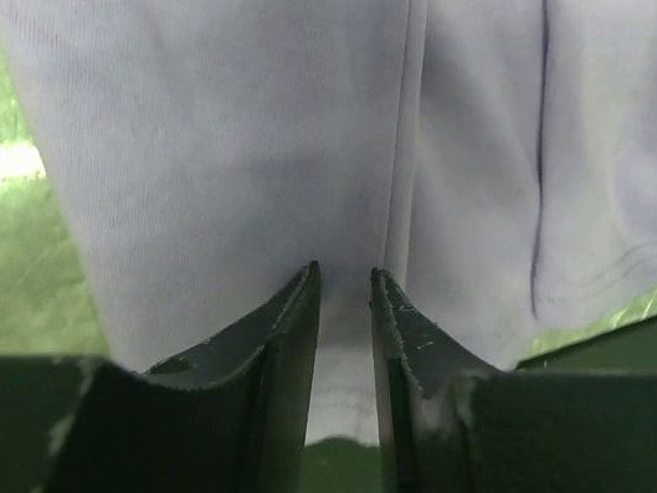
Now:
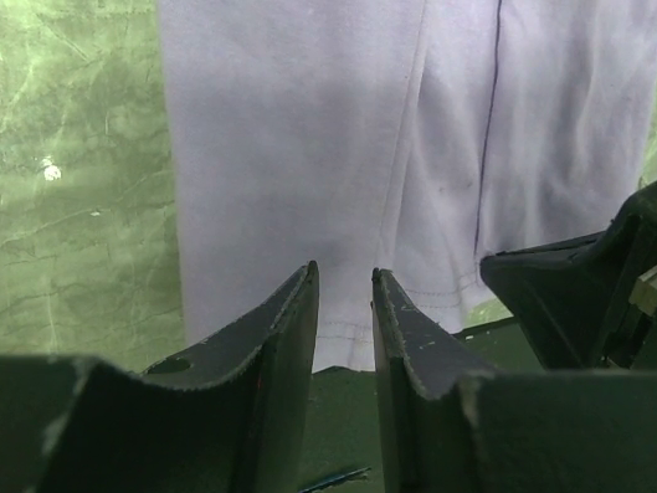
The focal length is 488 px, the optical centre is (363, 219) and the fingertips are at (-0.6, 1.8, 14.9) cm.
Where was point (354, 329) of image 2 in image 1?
[359, 395]
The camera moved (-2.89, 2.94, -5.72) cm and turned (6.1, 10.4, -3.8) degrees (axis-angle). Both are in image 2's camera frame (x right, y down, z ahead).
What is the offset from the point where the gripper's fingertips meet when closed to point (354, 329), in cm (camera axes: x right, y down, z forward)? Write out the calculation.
Same point in image 1: (359, 395)
Lens distortion: small
With the camera's turn undone = (359, 395) rotated by (-6.1, -10.4, 3.8) degrees = (253, 457)
Shift in y = 457 − 329 = 128 px
Pixels from centre = 457 − 219 = 238 px
Depth = (focal length × move down − pixels from centre × move ahead) ÷ shift = (488 × 2.94 − 238 × (-5.72)) ÷ 128 = (1434.72 − (-1361.36)) ÷ 128 = 2796.08 ÷ 128 = 21.8 cm
Right of the camera = (x − centre x) × depth ÷ focal length = (354 − 363) × 21.8 ÷ 488 = -0.4 cm
Down from the camera = (y − centre y) × depth ÷ focal length = (329 − 219) × 21.8 ÷ 488 = 4.9 cm
Offset = (right, down, depth) − fingertips = (-0.4, 4.9, 21.8) − (-0.6, 1.8, 14.9) = (0.2, 3.1, 6.9) cm
Between the fingers? no
